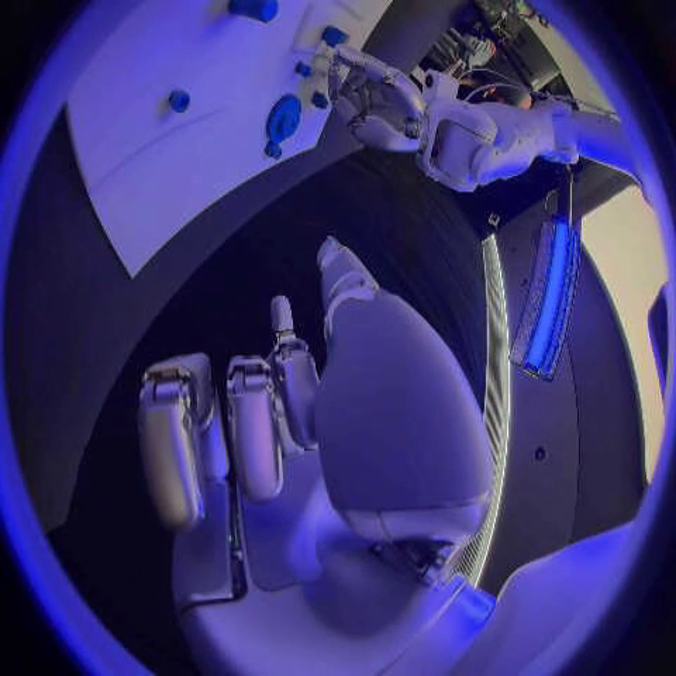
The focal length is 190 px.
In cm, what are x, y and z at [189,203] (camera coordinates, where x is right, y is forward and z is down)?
(-17.2, 16.8, -12.9)

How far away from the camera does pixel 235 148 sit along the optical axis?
17.5cm

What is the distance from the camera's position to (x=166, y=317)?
0.25m

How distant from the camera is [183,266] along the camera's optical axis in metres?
0.24

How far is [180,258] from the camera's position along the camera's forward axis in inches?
8.74

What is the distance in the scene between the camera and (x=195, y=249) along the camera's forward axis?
0.805 ft

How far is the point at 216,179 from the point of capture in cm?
18.3

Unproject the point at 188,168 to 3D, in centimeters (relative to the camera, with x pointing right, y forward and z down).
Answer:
(-15.0, 13.3, -14.1)

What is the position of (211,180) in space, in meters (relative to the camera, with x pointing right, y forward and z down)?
(-0.151, 0.178, -0.156)

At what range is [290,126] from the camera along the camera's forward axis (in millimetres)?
203

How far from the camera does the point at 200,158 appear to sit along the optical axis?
139mm

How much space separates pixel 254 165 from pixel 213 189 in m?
0.08

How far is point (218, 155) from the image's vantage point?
0.524ft
